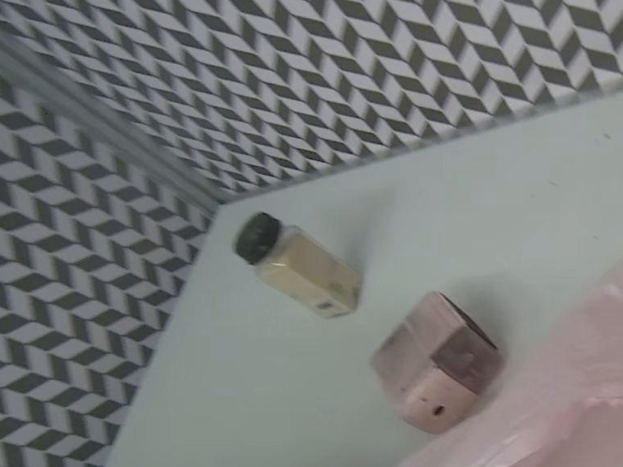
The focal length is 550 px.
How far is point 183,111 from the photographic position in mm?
778

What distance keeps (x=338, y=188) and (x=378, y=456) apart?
326 mm

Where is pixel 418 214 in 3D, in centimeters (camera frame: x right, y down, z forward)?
(10.0, -1.9, 53.9)

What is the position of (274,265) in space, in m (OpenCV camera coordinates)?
(-0.027, 0.028, 0.510)

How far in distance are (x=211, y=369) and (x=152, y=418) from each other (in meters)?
0.092

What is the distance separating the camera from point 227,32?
2.094 ft

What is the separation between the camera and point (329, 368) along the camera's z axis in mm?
518

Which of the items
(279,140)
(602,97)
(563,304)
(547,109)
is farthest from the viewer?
(279,140)

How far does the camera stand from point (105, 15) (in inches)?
27.45

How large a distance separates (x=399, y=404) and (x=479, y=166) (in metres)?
0.242

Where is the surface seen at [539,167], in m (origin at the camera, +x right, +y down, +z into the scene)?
(0.189, -0.059, 0.454)

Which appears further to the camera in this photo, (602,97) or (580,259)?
(602,97)

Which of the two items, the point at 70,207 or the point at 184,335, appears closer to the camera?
the point at 184,335

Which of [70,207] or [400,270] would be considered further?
[70,207]

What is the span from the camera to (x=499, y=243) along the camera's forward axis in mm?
442

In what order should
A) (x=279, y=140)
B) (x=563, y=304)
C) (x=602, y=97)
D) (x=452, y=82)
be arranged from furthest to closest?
(x=279, y=140)
(x=452, y=82)
(x=602, y=97)
(x=563, y=304)

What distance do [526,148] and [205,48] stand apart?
34.8 cm

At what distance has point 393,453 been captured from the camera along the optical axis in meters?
0.408

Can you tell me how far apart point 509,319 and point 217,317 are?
1.386 ft

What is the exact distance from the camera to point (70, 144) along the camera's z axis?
34.96 inches

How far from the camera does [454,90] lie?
56.1 cm

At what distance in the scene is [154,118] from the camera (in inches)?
31.80

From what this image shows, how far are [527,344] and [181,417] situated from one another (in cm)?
41.4
